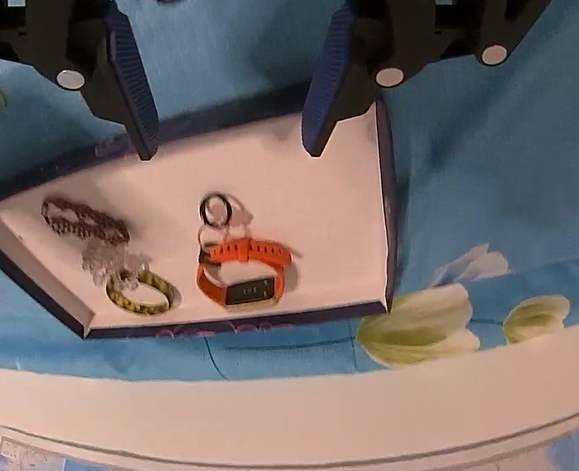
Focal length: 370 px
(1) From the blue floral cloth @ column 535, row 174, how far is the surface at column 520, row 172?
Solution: approx. 0.6 inches
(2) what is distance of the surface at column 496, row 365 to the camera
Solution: approx. 12.5 inches
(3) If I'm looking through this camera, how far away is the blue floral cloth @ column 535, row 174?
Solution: approx. 8.4 inches
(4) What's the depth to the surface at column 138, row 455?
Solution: approx. 12.7 inches
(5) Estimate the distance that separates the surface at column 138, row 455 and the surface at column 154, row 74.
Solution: approx. 14.4 inches
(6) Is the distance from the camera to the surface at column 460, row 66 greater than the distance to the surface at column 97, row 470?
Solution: no
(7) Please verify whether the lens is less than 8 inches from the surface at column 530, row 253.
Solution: no
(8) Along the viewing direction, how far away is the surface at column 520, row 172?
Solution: approx. 8.3 inches
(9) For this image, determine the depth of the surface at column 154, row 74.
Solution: approx. 6.4 inches
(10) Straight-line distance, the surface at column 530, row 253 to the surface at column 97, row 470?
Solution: approx. 19.4 inches
